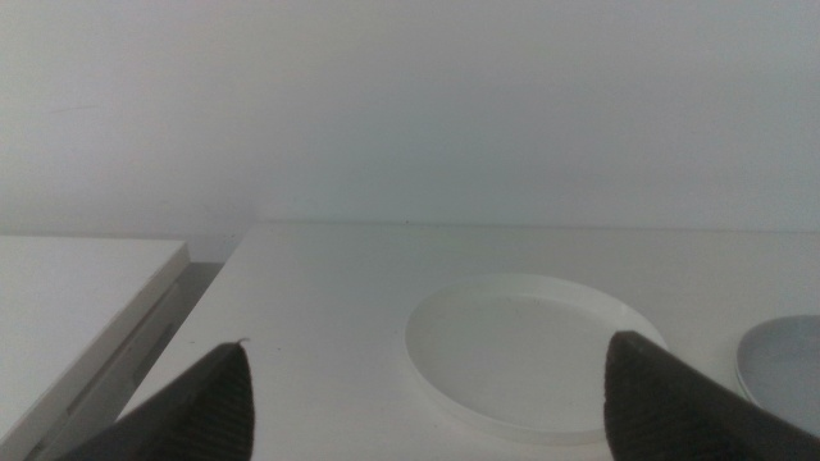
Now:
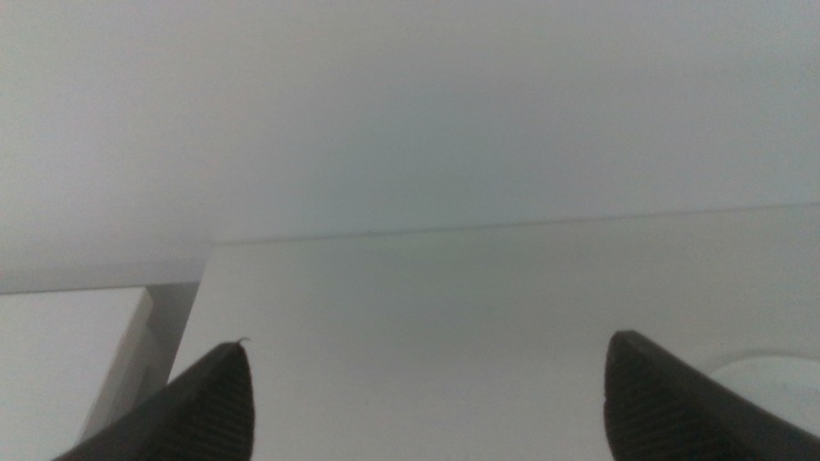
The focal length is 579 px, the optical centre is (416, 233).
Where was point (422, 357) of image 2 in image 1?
[445, 306]
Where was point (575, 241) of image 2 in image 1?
[606, 241]
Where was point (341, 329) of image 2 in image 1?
[364, 281]
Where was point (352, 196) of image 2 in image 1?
[389, 177]
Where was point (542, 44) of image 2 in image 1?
[582, 34]
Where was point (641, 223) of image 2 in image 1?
[673, 235]
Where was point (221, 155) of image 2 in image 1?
[272, 119]
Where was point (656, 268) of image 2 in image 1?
[690, 265]
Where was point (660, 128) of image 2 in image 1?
[692, 134]
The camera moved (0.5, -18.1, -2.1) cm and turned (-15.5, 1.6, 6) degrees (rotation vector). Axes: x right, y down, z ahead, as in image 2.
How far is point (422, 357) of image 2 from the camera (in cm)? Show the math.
Match in image 1: (445, 306)
Lens distortion: small
Without the rotation = (445, 306) rotated by (15.5, -1.6, -6) degrees = (428, 146)
Disparity in y = 146 − 357 = -211 px
Pixels from centre = 146 − 233 = -87 px
Depth = (focal length × move down − pixels from centre × move ahead) ÷ disparity = (579 × (-18.1) − (-87) × (-2.1)) ÷ (-211) = (-10479.9 − 182.7) ÷ (-211) = -10662.6 ÷ (-211) = 50.5 cm
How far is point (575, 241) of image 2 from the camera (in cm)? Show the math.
Match in image 1: (606, 241)
Lens distortion: small
Without the rotation = (606, 241) rotated by (15.5, -1.6, -6) degrees = (586, 62)
Disparity in y = 62 − 241 = -179 px
Pixels from centre = 62 − 233 = -171 px
Depth = (focal length × move down − pixels from centre × move ahead) ÷ disparity = (579 × (-18.1) − (-171) × (-2.1)) ÷ (-179) = (-10479.9 − 359.1) ÷ (-179) = -10839 ÷ (-179) = 60.6 cm
